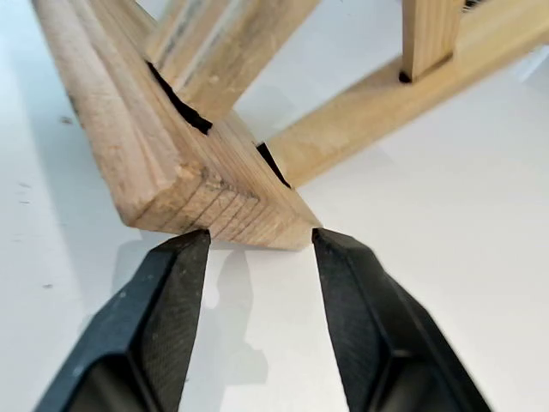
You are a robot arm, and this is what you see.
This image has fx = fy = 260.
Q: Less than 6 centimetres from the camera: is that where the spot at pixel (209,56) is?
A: No
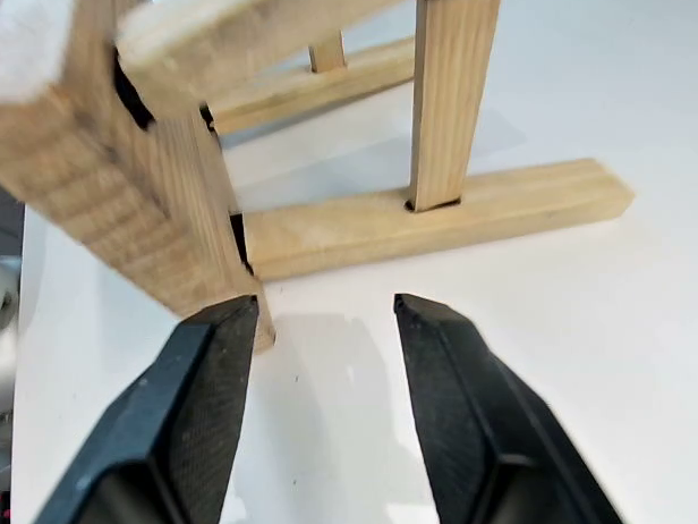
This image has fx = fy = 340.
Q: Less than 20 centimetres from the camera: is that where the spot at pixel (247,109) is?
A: No
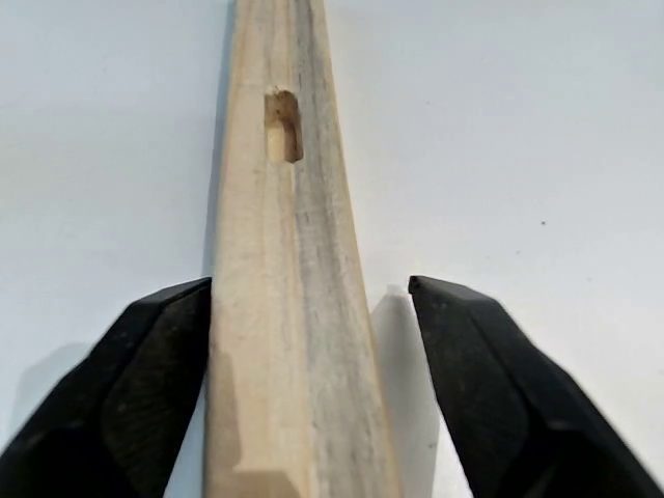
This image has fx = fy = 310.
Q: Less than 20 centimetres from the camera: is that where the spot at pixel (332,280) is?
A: Yes
